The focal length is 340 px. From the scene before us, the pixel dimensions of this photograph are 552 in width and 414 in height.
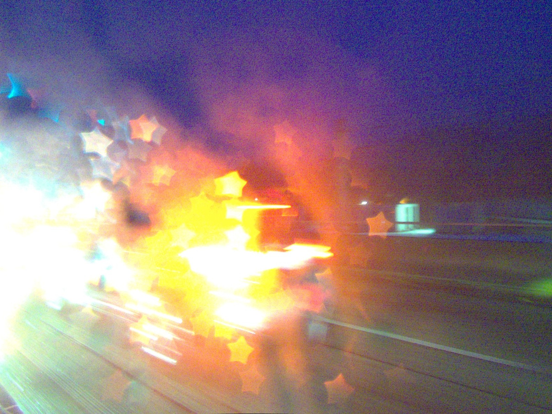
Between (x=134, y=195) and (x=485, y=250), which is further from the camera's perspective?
(x=485, y=250)

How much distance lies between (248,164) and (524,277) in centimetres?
6237

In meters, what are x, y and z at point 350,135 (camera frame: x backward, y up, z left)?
(-15.25, 3.03, -3.21)

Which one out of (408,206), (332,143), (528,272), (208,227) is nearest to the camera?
(208,227)

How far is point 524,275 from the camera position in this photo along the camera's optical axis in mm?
6155

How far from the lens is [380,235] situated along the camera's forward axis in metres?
8.11

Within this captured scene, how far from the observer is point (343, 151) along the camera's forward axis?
15264 millimetres

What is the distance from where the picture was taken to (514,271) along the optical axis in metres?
6.24

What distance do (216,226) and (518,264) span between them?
5.78m

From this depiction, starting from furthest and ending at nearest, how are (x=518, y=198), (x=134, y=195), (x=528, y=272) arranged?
(x=518, y=198) → (x=528, y=272) → (x=134, y=195)

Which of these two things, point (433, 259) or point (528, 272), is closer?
point (528, 272)

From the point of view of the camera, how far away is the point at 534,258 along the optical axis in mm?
6193

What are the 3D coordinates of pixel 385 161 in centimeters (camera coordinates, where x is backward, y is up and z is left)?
(-4667, 591, -1452)

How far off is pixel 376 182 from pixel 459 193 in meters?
16.5

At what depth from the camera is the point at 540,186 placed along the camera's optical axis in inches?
1256

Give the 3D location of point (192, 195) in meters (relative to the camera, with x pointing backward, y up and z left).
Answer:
(-3.48, 0.12, 0.85)

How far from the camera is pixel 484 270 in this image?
6526 mm

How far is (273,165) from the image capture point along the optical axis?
64296mm

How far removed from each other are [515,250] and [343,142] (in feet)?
31.9

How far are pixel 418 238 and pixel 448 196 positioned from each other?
1155 inches

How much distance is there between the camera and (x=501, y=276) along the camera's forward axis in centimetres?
635

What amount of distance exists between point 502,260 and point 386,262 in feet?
6.78
